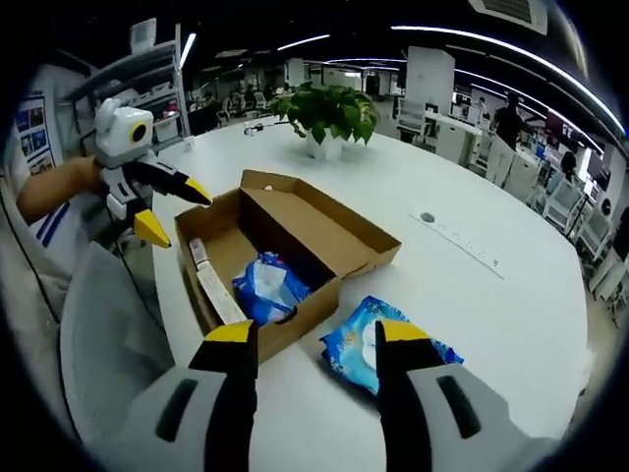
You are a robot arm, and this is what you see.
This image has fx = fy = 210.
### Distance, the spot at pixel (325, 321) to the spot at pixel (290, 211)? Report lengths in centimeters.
19.9

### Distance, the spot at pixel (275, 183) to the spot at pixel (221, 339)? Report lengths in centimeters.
41.7

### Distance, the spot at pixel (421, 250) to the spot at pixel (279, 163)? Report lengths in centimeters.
56.1

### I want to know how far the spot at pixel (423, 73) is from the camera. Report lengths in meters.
3.570

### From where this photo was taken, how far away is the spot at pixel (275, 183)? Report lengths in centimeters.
46.3

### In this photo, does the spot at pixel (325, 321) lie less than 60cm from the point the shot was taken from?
Yes

